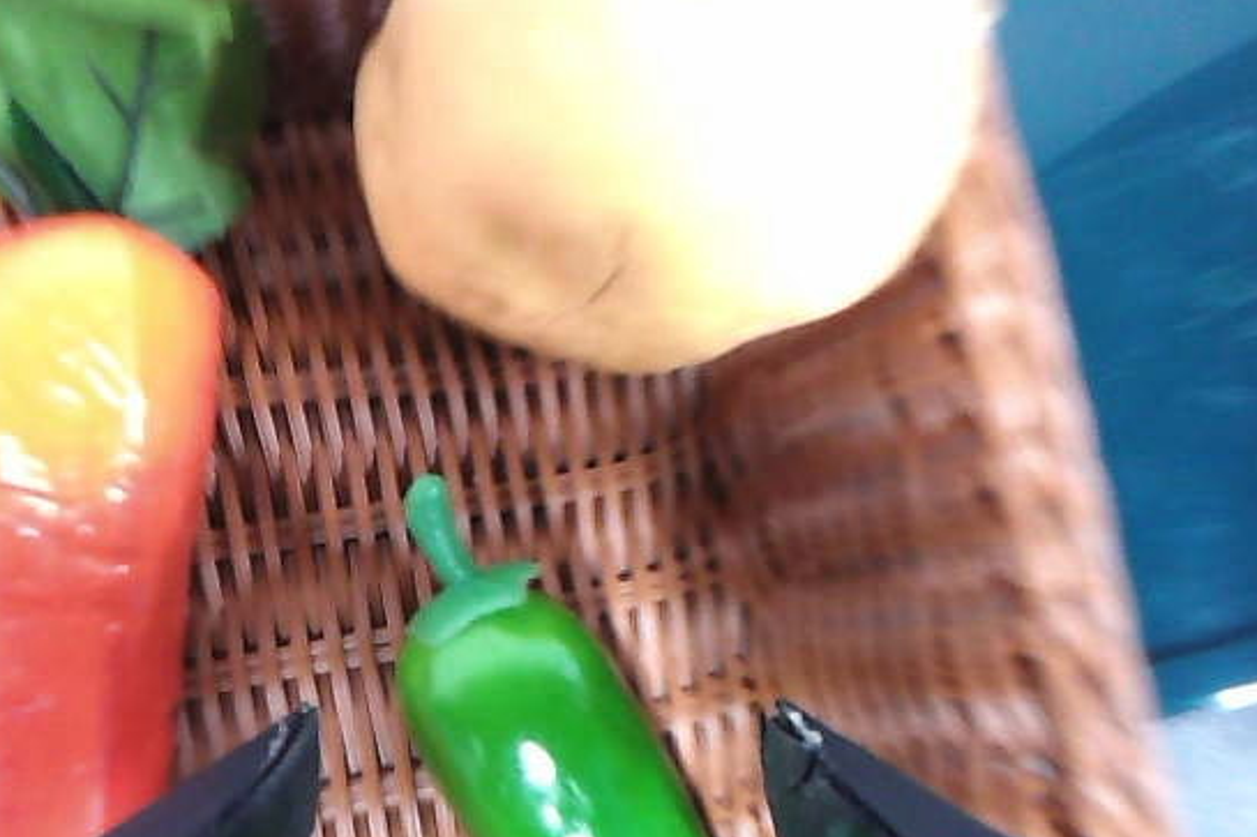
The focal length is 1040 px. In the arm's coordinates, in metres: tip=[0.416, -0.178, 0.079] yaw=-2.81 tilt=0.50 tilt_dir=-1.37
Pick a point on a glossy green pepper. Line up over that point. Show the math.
Glossy green pepper: at (586, 828)
Spot straight below the gripper: (541, 764)
Error right in the image ~ 0.006 m
Error up in the image ~ -0.010 m
Image right, in the arm's axes = (cos(yaw), sin(yaw)) = (cos(-2.81), sin(-2.81)) = (-0.946, -0.326)
Image up, in the arm's axes = (-sin(yaw), cos(yaw)) = (0.326, -0.946)
Move = error right * image right + error up * image up = 0.006 * (-0.946, -0.326) + (-0.010) * (0.326, -0.946) = (-0.009, 0.008) m
New position = tip + move = (0.416, -0.178) + (-0.009, 0.008) = (0.407, -0.170) m
Distance to move = sqrt((-0.009)**2 + 0.008**2) = 0.012 m
Lined up already (within 0.02 m)? 0.012 < 0.02, so yes
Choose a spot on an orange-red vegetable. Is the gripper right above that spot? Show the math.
Orange-red vegetable: at (56, 529)
Spot straight below the gripper: (541, 764)
Error right in the image ~ -0.066 m
Error up in the image ~ 0.033 m
Image right, in the arm's axes = (cos(yaw), sin(yaw)) = (cos(-2.81), sin(-2.81)) = (-0.946, -0.326)
Image up, in the arm's axes = (-sin(yaw), cos(yaw)) = (0.326, -0.946)
Move = error right * image right + error up * image up = -0.066 * (-0.946, -0.326) + 0.033 * (0.326, -0.946) = (0.073, -0.010) m
New position = tip + move = (0.416, -0.178) + (0.073, -0.010) = (0.489, -0.188) m
Distance to move = sqrt(0.073**2 + (-0.010)**2) = 0.074 m
Lined up (within 0.02 m)? 0.074 >= 0.02, so no
